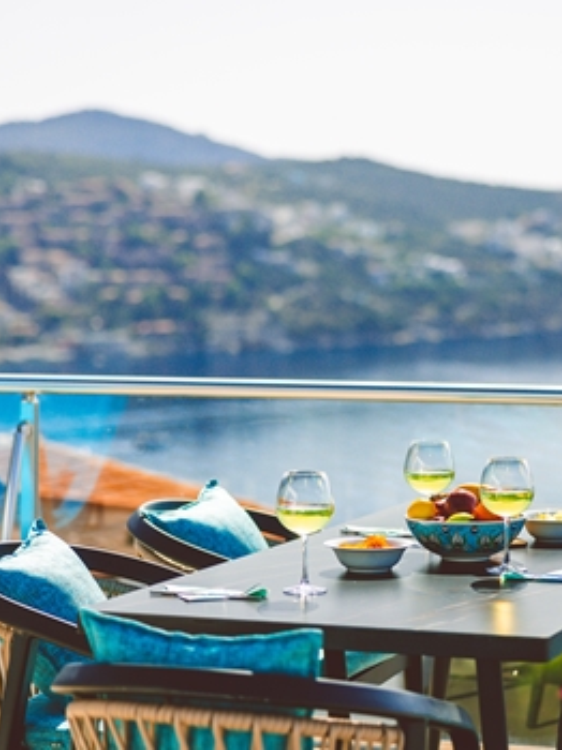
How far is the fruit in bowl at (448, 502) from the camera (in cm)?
274.2
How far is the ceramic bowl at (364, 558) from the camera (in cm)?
257.6
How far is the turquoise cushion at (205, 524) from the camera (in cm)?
311.5
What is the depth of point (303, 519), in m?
2.449
